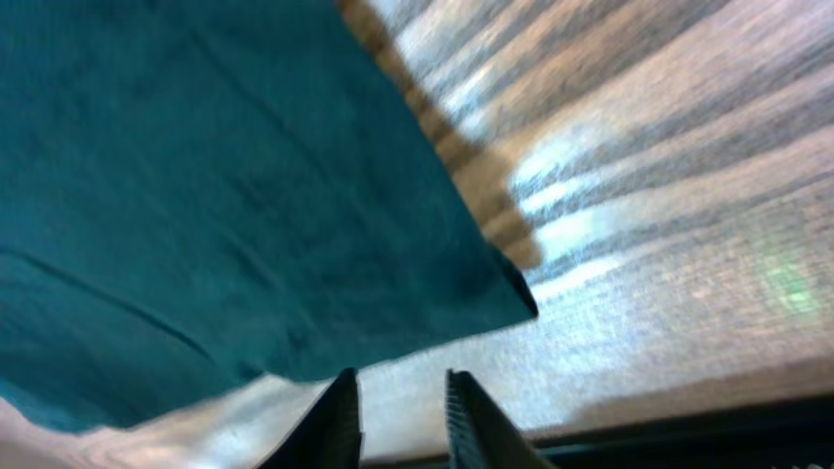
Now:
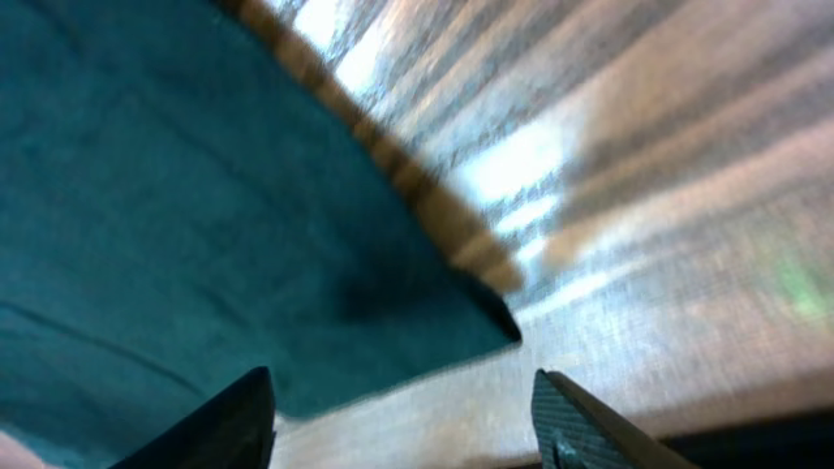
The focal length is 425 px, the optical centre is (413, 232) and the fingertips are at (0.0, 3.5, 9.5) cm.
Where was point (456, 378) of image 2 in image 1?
[463, 351]
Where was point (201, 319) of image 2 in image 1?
[221, 278]
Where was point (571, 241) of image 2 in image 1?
[594, 221]
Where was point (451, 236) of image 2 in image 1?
[481, 208]
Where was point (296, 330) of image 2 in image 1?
[320, 293]
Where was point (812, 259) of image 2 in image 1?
[815, 252]
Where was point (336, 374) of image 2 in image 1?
[355, 340]
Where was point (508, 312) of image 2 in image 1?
[527, 286]
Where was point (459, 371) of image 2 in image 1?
[467, 345]
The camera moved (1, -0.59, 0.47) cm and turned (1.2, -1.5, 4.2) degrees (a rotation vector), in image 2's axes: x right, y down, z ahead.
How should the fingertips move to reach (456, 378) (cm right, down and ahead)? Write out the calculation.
Match in image 1: (463, 351)
Lens distortion: small
Without the rotation = (463, 351) rotated by (-1.2, 1.5, -4.2) degrees = (484, 357)
Shift in x = 484 - 456 = 28 px
Pixels from centre = 484 - 413 = 71 px
Depth = (focal length * move right - pixels from centre * move ahead) / shift = (425 * 1 - 71 * 0.47) / 28 = (425 - 33.37) / 28 = 391.63 / 28 = 14.0 cm
Right of the camera = (x - centre x) * depth / focal length = (456 - 413) * 14.0 / 425 = 1.4 cm
Down from the camera = (y - centre y) * depth / focal length = (378 - 232) * 14.0 / 425 = 4.8 cm
Offset = (right, down, depth) - fingertips = (1.4, 4.8, 14.0) - (0.0, 3.5, 9.5) = (1.4, 1.3, 4.5) cm
Between the fingers? no
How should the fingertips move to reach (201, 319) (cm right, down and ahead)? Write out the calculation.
Match in image 1: (221, 278)
Lens distortion: small
Without the rotation = (221, 278) rotated by (-1.2, 1.5, -4.2) degrees = (238, 300)
Shift in x = 238 - 201 = 37 px
Pixels from centre = 238 - 413 = -175 px
Depth = (focal length * move right - pixels from centre * move ahead) / shift = (425 * 1 - (-175) * 0.47) / 37 = (425 - (-82.25)) / 37 = 507.25 / 37 = 13.7 cm
Right of the camera = (x - centre x) * depth / focal length = (201 - 413) * 13.7 / 425 = -6.8 cm
Down from the camera = (y - centre y) * depth / focal length = (319 - 232) * 13.7 / 425 = 2.8 cm
Offset = (right, down, depth) - fingertips = (-6.8, 2.8, 13.7) - (0.0, 3.5, 9.5) = (-6.8, -0.7, 4.2) cm
Between the fingers? no
